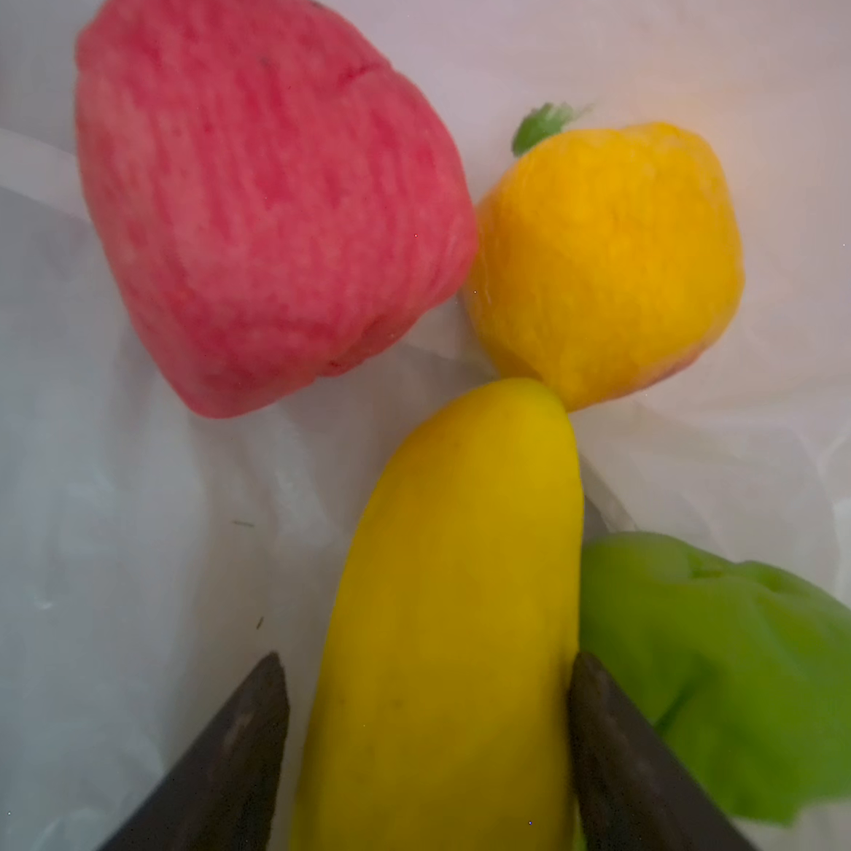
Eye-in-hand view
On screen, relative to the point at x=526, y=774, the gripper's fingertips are higher.
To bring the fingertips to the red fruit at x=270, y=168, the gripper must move 19 mm to the left, 84 mm up and 9 mm forward.
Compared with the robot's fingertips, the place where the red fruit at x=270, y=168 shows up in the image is higher.
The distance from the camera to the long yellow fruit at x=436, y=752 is 72 mm.
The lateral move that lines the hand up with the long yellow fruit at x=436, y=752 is 3 mm to the right.
